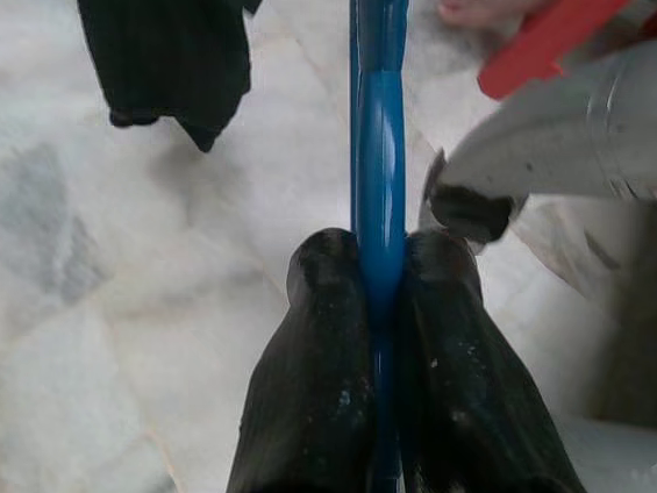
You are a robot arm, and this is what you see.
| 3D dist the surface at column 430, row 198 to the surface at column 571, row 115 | 16.3 cm |
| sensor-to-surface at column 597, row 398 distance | 82.2 cm |
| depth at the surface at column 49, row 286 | 72.2 cm |
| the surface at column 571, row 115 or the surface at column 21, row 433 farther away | the surface at column 21, row 433 |
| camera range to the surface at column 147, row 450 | 71.8 cm |
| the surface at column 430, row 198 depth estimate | 43.7 cm |
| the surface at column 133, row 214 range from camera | 75.9 cm |
